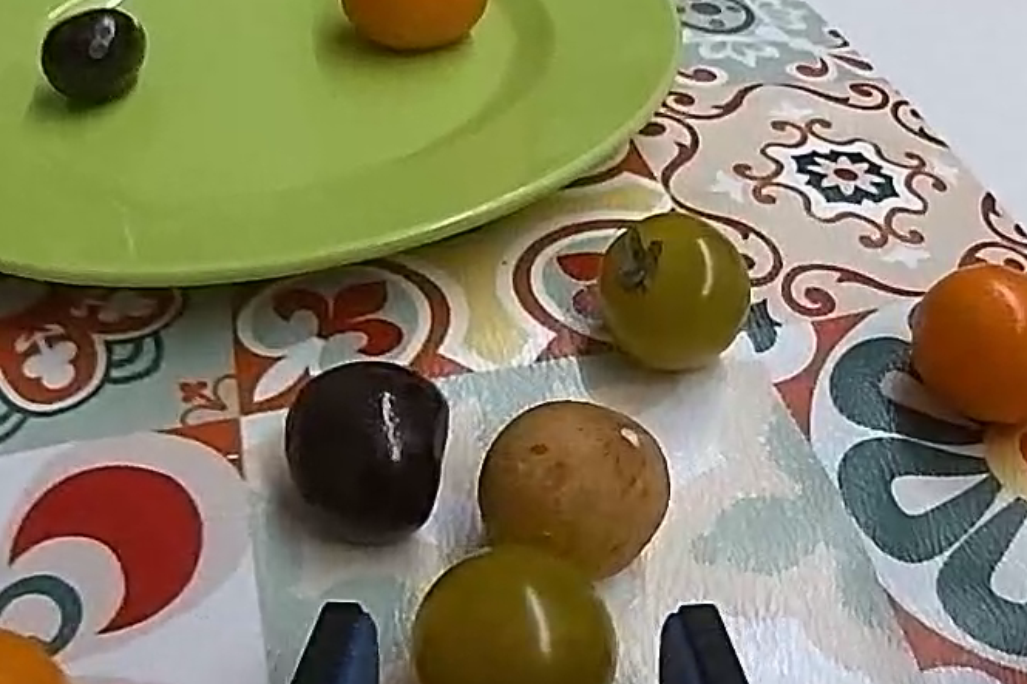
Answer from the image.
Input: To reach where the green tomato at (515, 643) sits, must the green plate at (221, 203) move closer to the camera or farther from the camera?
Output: Closer.
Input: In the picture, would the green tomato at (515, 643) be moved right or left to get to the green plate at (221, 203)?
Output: Left.
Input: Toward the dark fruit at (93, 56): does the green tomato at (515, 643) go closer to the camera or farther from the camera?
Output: Farther.
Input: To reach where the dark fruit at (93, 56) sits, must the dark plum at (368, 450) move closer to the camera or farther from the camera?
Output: Farther.
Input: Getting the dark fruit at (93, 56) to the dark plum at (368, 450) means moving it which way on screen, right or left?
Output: Right.
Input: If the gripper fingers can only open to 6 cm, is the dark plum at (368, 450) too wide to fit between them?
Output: No.
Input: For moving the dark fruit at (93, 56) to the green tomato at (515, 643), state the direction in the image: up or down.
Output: Down.
